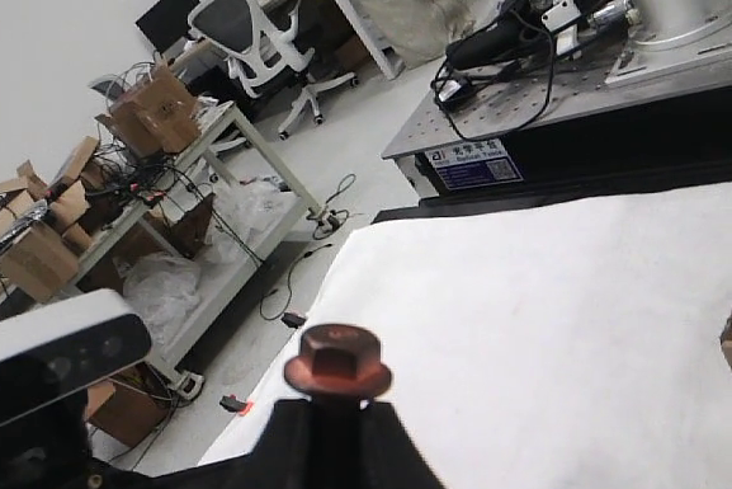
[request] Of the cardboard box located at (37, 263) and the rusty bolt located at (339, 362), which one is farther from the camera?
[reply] cardboard box
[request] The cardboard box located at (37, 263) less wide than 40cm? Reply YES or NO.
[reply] YES
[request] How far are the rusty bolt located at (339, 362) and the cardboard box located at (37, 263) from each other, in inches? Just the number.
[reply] 80.6
